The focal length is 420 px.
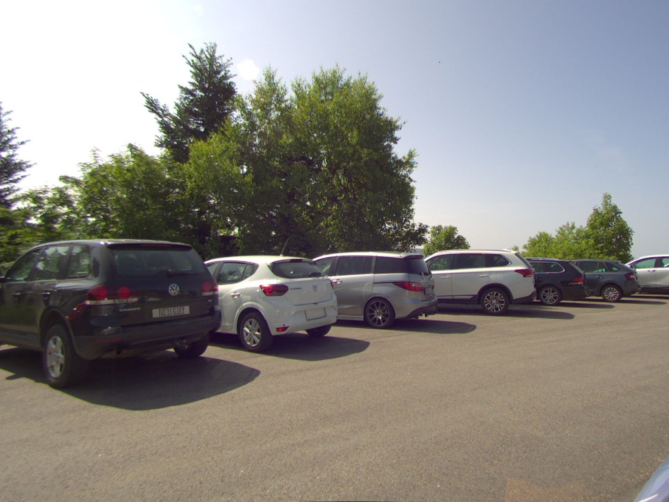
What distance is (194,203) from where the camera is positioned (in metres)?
13.6

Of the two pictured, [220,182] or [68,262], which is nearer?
[68,262]

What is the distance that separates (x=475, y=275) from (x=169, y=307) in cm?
795

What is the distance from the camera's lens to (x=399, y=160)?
1671cm

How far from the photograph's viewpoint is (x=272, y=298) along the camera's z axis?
645cm

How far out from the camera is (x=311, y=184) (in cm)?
1411

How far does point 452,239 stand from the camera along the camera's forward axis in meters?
27.2

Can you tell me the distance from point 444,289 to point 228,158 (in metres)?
8.00

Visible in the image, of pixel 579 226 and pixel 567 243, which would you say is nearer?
pixel 567 243

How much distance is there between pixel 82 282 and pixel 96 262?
28 cm

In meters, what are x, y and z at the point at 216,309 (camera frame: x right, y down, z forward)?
(-1.64, 0.78, 5.88)

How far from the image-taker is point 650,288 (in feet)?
50.5

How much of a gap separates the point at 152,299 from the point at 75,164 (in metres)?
8.00

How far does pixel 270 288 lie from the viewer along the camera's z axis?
647cm

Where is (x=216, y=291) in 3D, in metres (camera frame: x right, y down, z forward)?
(-1.65, 0.55, 5.91)

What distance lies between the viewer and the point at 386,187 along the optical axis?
14860mm

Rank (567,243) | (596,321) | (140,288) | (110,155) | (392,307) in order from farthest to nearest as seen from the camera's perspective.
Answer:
(567,243) > (110,155) > (596,321) > (392,307) > (140,288)

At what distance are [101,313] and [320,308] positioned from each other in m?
3.30

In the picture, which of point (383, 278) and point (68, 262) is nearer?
point (68, 262)

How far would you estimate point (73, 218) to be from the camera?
12.3m

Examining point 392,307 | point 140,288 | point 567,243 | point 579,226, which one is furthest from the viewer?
point 579,226

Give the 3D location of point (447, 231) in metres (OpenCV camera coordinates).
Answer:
(7.42, -1.26, 26.95)

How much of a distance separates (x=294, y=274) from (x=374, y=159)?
28.3 feet
